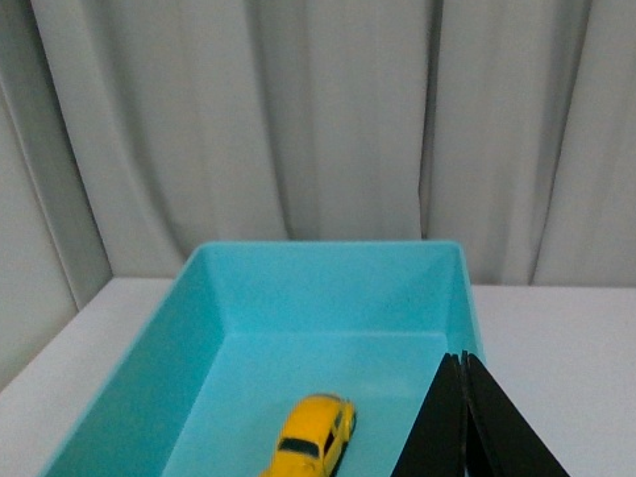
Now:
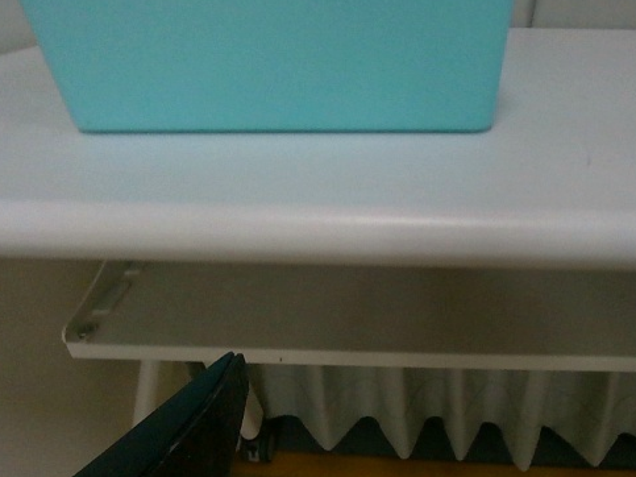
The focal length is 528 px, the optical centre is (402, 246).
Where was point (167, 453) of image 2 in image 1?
on the gripper
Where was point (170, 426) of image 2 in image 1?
on the gripper
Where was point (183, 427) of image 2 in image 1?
on the gripper
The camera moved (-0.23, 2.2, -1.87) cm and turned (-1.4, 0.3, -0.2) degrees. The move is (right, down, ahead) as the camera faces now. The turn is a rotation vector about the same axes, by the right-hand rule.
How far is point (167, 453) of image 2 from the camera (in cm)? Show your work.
Same point in image 1: it moves with the camera, so can't triangulate
Estimated depth ~ 7.2 cm
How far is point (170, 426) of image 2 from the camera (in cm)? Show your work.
Same point in image 1: it moves with the camera, so can't triangulate
Estimated depth ~ 7.7 cm
